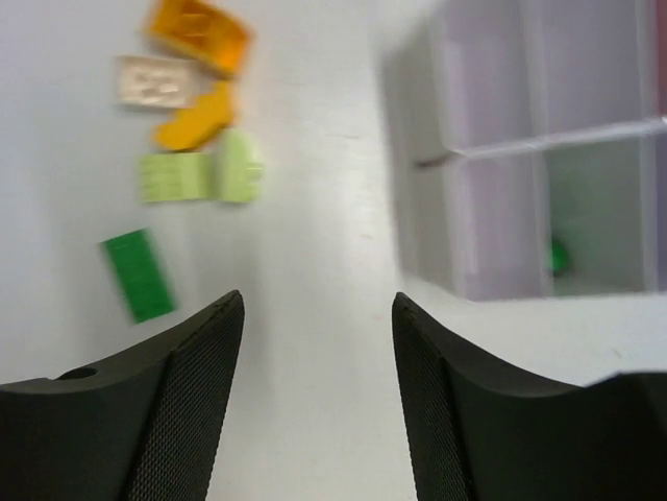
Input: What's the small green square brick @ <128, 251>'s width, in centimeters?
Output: About 3.1 cm.
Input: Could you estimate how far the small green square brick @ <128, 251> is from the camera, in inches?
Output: About 11.3 in.
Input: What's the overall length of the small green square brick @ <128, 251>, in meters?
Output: About 0.063 m.
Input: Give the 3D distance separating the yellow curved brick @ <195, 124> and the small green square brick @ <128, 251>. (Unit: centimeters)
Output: About 10.2 cm.
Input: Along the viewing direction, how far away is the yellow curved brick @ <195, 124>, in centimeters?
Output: About 26.3 cm.
